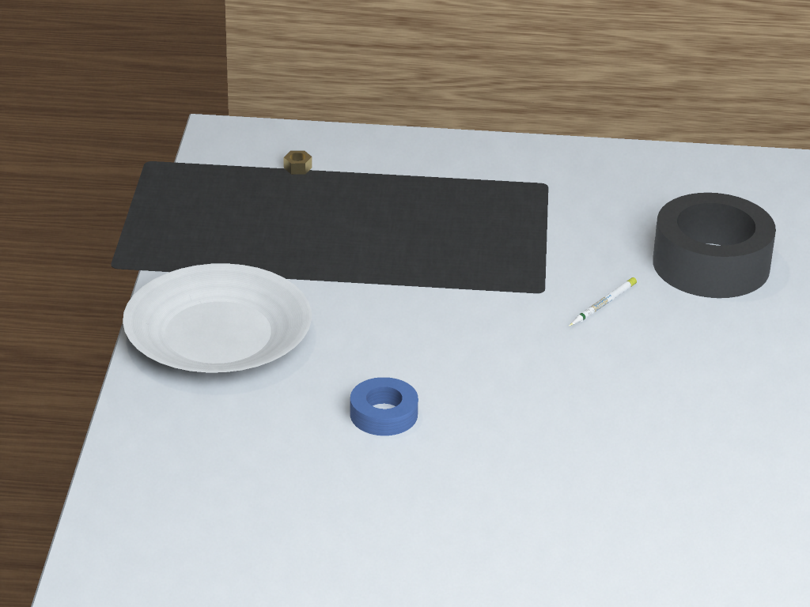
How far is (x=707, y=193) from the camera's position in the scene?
6.924ft

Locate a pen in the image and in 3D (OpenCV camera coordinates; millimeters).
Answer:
(604, 300), at (190, -3, 2027)

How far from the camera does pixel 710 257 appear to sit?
6.626 ft

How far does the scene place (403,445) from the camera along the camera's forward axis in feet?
6.073

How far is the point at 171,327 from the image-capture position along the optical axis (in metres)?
1.980

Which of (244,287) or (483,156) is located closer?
(244,287)

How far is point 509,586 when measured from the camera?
5.601 ft

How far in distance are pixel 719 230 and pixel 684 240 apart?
0.086m

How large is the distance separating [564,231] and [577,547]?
0.475m

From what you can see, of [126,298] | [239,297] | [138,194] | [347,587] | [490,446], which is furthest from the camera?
[126,298]

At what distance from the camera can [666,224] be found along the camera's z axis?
6.763 ft

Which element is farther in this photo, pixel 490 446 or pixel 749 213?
pixel 749 213

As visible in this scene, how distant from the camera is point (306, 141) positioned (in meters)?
2.270

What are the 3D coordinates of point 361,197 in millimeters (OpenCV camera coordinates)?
(-45, -109, 2179)

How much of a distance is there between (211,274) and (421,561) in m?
0.431

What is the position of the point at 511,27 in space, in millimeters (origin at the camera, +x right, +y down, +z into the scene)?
(129, -336, 2588)

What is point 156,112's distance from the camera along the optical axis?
3970mm

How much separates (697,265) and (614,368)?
0.501 feet
